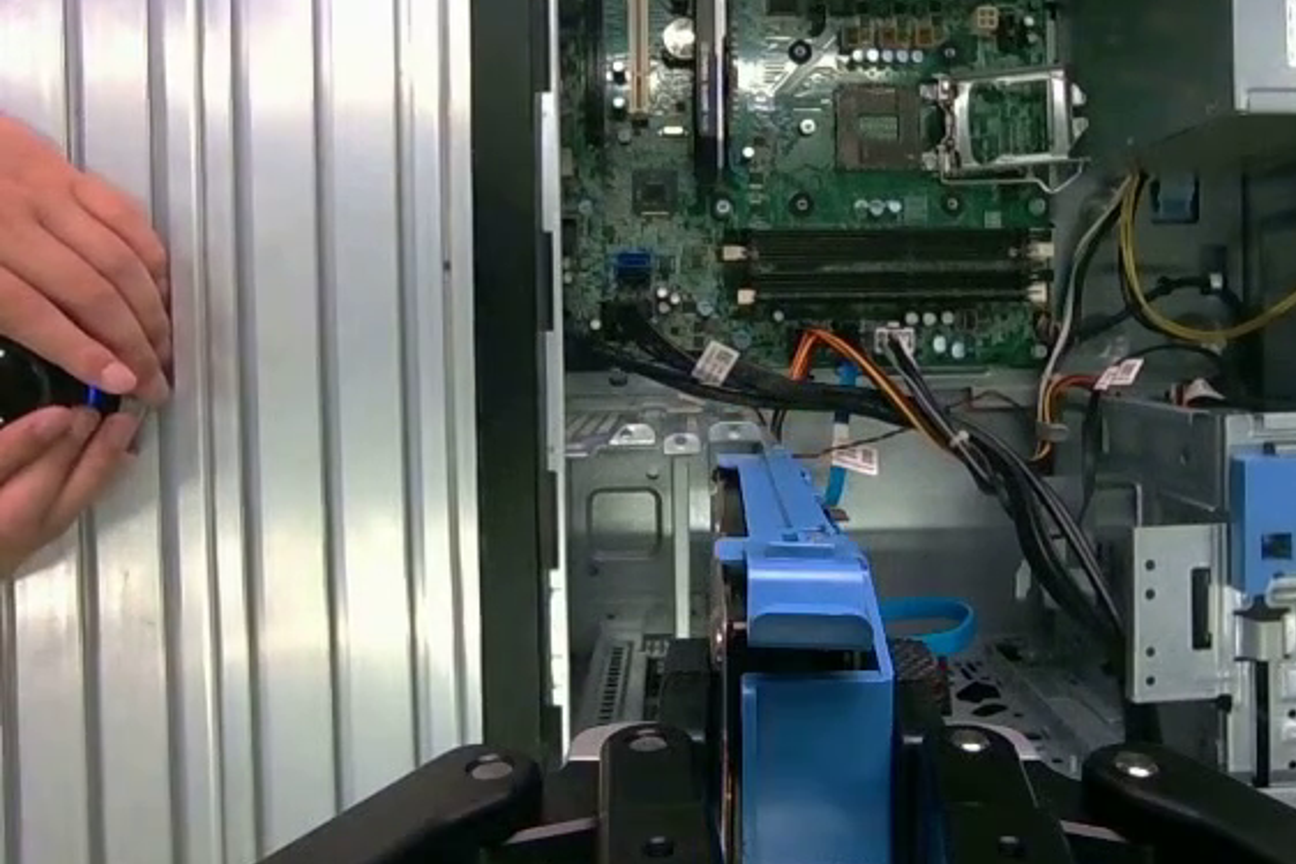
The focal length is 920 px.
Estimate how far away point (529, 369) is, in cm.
28.5
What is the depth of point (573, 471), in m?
0.455
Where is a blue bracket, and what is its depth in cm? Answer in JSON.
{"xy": [817, 724], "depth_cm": 12.7}
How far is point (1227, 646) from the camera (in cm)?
31.2
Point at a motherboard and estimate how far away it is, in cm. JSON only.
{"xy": [822, 123], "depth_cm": 44.8}
